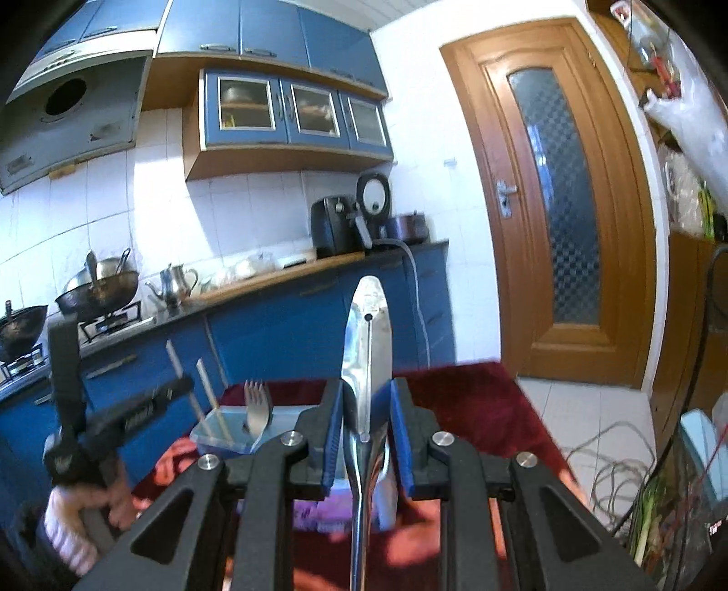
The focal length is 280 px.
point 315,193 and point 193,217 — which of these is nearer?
point 193,217

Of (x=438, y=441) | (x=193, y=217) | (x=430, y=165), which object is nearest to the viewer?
(x=438, y=441)

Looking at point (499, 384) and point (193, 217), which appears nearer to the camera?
point (499, 384)

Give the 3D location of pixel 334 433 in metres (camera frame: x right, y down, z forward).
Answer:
(-0.010, 0.039, 0.086)

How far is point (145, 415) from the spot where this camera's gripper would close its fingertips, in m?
0.160

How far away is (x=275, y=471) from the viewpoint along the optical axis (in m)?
0.063

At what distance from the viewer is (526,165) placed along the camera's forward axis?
0.994 metres

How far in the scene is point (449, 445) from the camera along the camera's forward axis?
7.4 centimetres

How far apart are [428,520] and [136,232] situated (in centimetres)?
126.9

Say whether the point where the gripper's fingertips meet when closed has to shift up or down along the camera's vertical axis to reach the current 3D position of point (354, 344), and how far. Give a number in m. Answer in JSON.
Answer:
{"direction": "up", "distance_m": 0.024}

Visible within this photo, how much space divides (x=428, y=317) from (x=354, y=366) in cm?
129.3

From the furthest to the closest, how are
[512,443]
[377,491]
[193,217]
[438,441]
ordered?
1. [193,217]
2. [512,443]
3. [377,491]
4. [438,441]

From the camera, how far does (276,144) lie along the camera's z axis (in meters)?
0.927

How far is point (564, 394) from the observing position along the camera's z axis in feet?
3.590

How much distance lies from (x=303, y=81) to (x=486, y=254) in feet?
4.165

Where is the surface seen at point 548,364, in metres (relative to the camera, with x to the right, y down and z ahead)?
(0.947, 0.255, 1.204)

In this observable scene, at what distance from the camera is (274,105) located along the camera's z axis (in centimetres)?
88.2

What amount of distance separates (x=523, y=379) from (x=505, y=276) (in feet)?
1.887

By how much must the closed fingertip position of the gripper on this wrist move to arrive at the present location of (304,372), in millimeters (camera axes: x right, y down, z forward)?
(-192, 143, 723)

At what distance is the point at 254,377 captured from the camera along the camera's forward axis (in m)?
0.727

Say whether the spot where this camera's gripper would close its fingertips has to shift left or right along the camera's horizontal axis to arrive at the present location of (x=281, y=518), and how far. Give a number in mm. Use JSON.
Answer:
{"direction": "left", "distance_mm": 20}

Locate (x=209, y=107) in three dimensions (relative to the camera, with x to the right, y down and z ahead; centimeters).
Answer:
(-57.4, -76.8, 69.4)

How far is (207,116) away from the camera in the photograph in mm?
699

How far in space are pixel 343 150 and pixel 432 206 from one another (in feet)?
1.885

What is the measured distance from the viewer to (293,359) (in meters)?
0.823

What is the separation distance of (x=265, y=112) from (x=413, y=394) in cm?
115.8

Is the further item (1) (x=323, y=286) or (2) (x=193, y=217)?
(2) (x=193, y=217)
